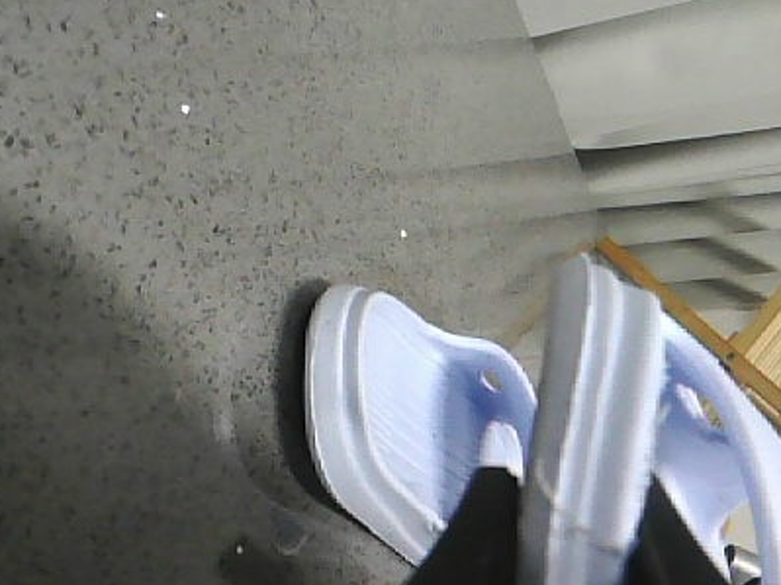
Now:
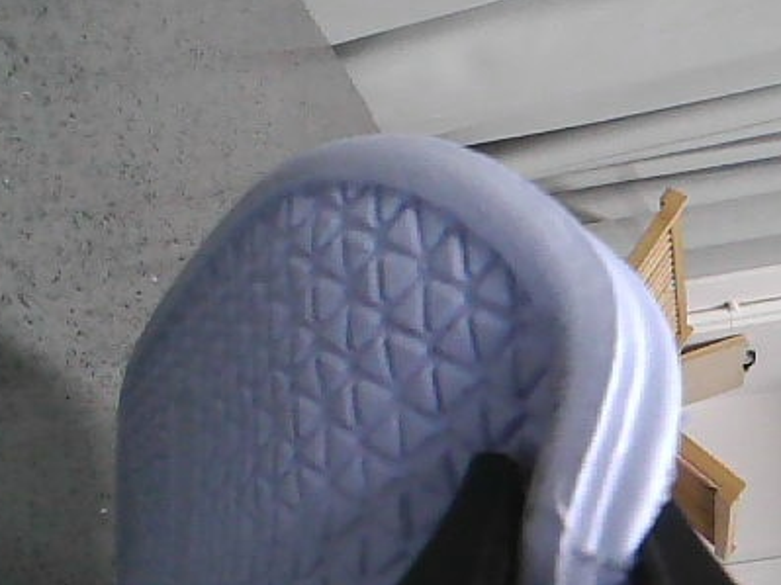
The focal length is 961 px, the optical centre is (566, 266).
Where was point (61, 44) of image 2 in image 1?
[348, 7]
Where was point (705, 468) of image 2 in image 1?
out of view
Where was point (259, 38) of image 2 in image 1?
[482, 22]
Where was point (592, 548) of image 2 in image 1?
moved
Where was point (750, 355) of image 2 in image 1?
out of view
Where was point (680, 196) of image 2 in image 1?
out of view
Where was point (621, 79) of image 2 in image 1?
out of view
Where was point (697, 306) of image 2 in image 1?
out of view
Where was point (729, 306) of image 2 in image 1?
out of view
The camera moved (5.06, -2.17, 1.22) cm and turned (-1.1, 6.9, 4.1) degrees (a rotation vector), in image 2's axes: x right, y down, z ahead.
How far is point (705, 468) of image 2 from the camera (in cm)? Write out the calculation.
In image 1: out of view, so can't triangulate
Depth ~ 89.0 cm
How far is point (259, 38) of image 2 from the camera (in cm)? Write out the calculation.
In image 1: (482, 22)
Lens distortion: small
Corrected for the turn = (482, 22) rotated by (1.1, -6.9, -4.1) degrees = (344, 8)
Shift in x = 344 - 259 = 85 px
Pixels from centre = 344 - 566 = -222 px
Depth = (focal length * move right - pixels from centre * move ahead) / shift = (961 * 5.06 - (-222) * 1.22) / 85 = (4862.66 - (-270.84)) / 85 = 5133.5 / 85 = 60.4 cm
